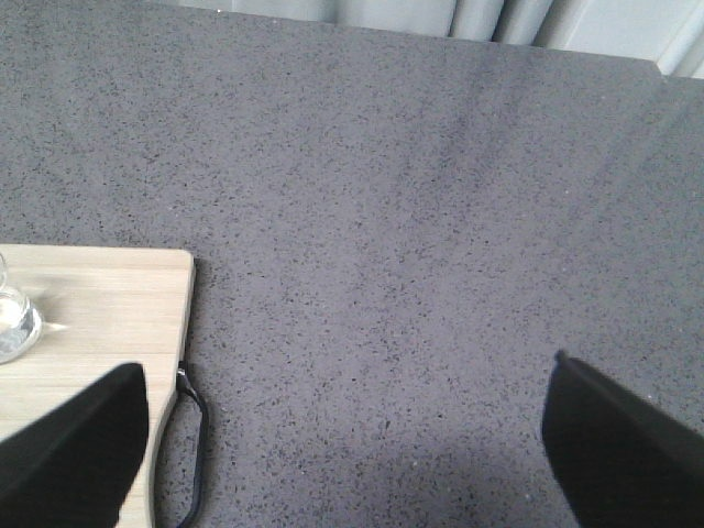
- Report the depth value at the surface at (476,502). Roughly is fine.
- It's roughly 32 centimetres from the lens.
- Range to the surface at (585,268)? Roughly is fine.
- That's 43 centimetres.
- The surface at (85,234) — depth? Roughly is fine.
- The camera is 39 centimetres from the surface at (85,234).
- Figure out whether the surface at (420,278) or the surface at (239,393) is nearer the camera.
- The nearer one is the surface at (239,393).
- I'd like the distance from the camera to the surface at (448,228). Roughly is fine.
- Roughly 44 centimetres.
